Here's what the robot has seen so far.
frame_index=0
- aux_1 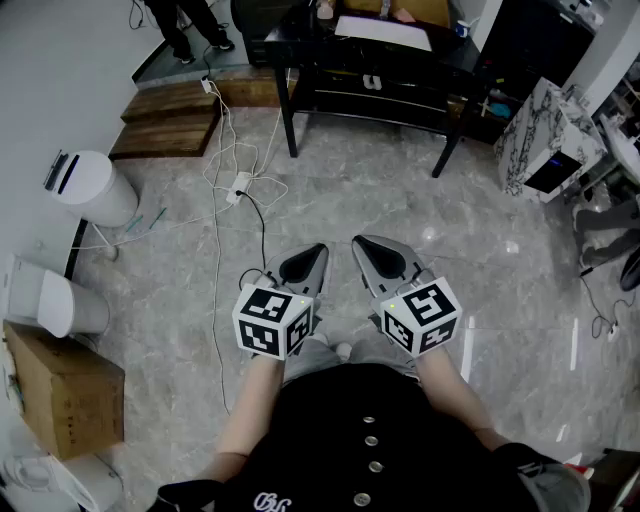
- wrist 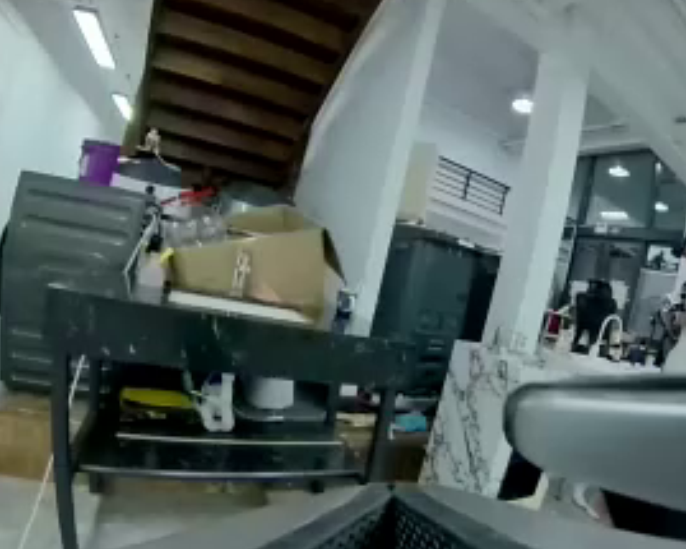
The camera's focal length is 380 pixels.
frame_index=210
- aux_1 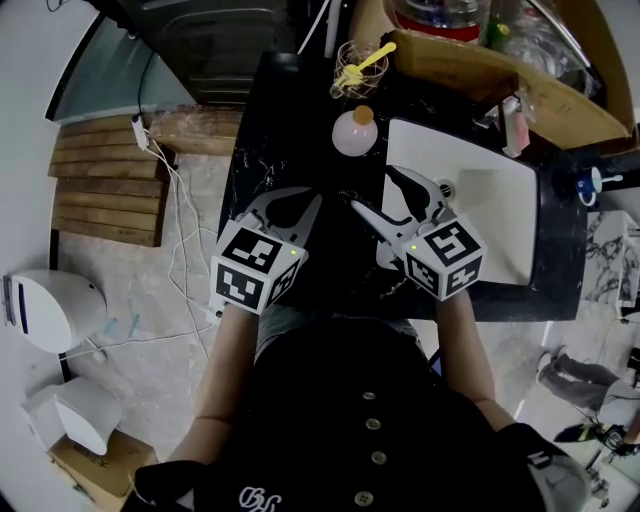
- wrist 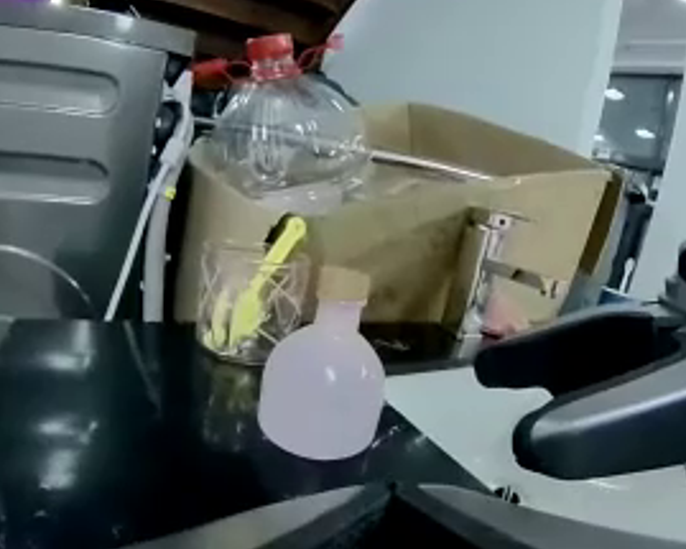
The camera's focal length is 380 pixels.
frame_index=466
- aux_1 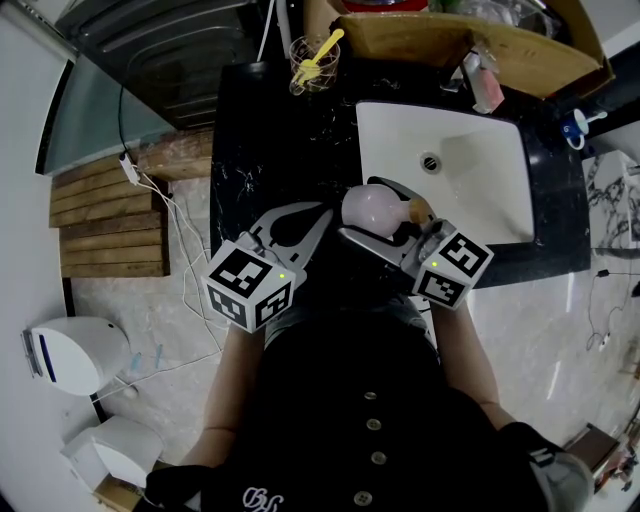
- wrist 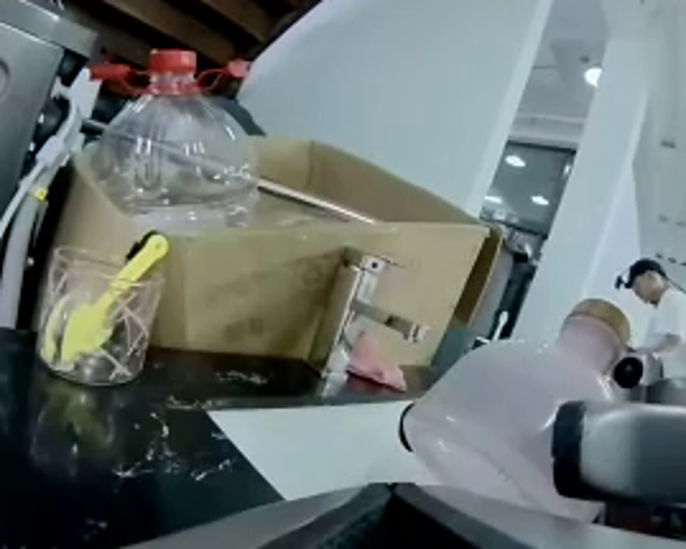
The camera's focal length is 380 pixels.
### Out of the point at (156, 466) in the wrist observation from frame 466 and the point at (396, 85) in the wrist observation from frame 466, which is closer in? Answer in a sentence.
That would be the point at (156, 466) in the wrist observation from frame 466.

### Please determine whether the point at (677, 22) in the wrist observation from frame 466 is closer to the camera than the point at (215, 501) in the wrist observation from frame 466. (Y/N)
N.

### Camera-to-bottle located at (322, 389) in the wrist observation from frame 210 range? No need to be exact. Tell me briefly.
I'd say 0.2 metres.

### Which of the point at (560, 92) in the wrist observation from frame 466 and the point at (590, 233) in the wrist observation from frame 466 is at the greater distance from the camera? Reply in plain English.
The point at (560, 92) in the wrist observation from frame 466, by depth.

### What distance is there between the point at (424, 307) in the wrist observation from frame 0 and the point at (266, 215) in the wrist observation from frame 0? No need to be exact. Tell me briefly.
Roughly 1.0 metres in a straight line.

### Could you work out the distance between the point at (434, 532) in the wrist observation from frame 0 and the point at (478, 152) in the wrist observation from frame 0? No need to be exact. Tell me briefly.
About 4.9 metres, straight-line.

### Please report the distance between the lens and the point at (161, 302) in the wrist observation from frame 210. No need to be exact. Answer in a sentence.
The camera is 0.5 metres from the point at (161, 302) in the wrist observation from frame 210.

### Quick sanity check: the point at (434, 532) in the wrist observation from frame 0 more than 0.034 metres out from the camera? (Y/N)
Y.

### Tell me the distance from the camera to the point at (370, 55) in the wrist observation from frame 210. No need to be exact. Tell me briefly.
1.8 metres or so.

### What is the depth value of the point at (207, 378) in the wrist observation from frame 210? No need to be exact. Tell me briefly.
Roughly 0.3 metres from the viewpoint.

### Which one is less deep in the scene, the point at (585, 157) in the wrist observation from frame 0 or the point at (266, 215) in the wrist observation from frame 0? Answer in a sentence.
That would be the point at (266, 215) in the wrist observation from frame 0.

